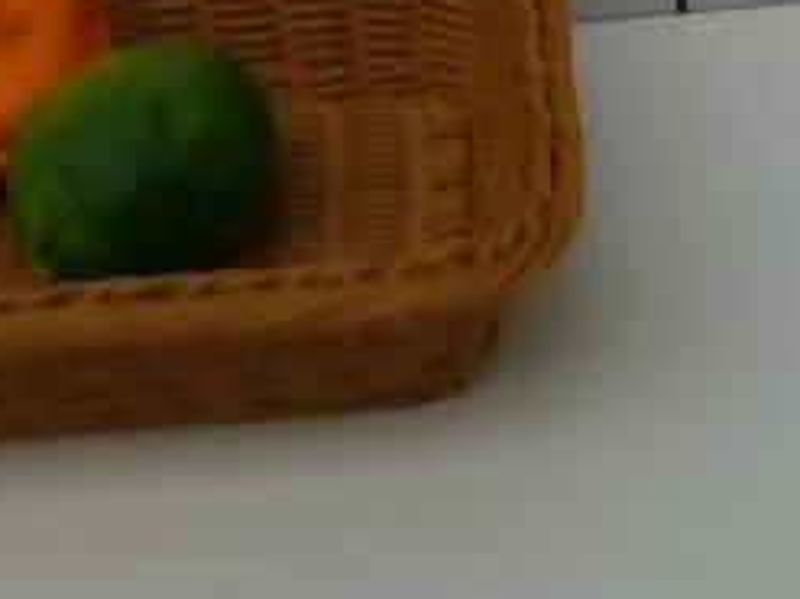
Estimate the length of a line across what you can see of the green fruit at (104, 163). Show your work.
Real size ≈ 7.2 cm
Edges: (12, 175), (273, 143)
Size in the image = √((273 − 12)² + (175 − 143)²) = 263 px
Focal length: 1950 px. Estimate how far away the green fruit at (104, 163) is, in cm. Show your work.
Depth = focal length × real size / size in the image = 1950 × 7.2 / 263 = 53.4 cm
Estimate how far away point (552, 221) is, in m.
0.503
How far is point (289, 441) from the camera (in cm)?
54.6
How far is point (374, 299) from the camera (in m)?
0.484
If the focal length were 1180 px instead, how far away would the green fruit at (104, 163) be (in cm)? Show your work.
Depth = focal length × real size / size in the image = 1180 × 7.2 / 263 = 32.3 cm
